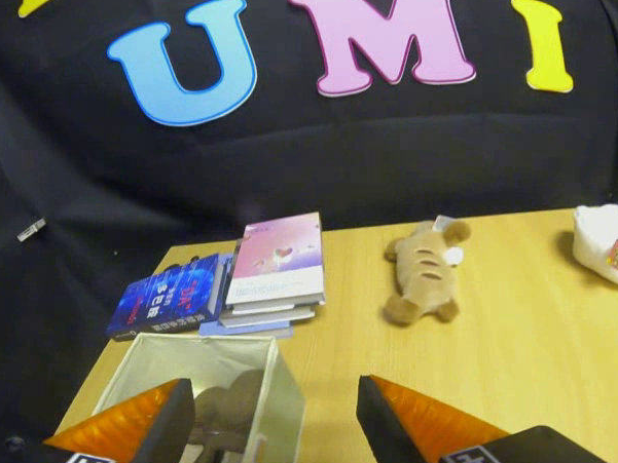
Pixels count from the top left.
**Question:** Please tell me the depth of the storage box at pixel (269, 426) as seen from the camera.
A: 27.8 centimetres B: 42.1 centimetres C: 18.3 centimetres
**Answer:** A

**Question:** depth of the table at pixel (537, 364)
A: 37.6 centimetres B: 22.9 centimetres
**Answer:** A

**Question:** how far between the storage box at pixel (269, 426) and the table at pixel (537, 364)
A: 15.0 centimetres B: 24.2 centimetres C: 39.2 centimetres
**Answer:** C

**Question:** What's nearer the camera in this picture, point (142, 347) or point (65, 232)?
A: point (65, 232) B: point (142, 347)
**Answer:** B

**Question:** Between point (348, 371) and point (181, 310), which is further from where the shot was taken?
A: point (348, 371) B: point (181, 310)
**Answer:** B

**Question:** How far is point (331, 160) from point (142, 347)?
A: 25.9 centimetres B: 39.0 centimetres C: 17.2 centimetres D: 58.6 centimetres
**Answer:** D

